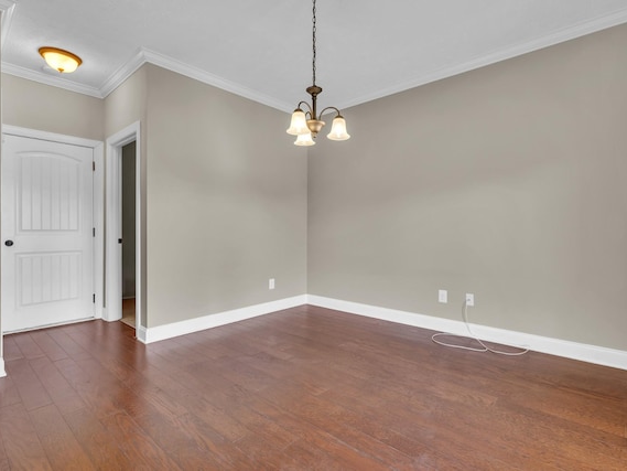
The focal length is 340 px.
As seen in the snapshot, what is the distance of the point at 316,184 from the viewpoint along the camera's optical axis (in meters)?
4.72

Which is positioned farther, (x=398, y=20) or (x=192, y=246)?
(x=192, y=246)

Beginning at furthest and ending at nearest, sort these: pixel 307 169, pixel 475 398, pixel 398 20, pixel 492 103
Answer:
pixel 307 169 → pixel 492 103 → pixel 398 20 → pixel 475 398

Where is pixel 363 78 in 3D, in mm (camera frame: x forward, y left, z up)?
(3695, -544, 1720)

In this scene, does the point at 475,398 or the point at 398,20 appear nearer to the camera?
the point at 475,398

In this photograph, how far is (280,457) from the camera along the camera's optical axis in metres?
1.60

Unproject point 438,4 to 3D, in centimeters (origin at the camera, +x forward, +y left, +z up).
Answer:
(250, -92, 171)

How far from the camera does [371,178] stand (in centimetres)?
411

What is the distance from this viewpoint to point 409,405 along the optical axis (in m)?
2.08

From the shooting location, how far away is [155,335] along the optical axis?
3181 mm

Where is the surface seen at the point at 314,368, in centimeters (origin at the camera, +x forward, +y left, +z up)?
(261, -1, -104)

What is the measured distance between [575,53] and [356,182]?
2.34 meters

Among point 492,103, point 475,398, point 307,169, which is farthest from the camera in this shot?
point 307,169

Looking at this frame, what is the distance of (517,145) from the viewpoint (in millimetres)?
3051

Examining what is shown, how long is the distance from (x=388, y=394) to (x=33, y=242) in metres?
3.83

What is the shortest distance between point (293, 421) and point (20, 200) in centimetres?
361

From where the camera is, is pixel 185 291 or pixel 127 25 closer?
pixel 127 25

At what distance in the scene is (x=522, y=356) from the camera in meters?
2.84

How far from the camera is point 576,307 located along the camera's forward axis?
2.77 metres

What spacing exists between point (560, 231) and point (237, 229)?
3.17 m

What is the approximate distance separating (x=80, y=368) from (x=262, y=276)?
82.0 inches

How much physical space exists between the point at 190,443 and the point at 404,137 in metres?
3.46

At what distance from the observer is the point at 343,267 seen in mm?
4400
